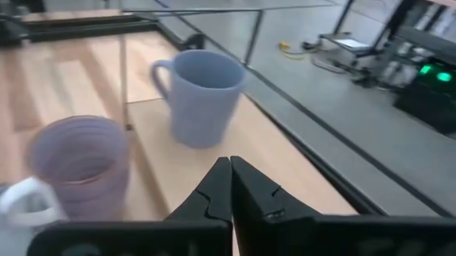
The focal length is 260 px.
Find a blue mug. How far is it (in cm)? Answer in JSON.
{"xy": [202, 96], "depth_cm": 27.0}
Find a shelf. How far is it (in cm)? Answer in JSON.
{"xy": [184, 164], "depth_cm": 30.4}
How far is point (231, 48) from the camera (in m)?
2.725
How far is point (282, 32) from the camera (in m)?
3.323
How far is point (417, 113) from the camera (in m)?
2.177
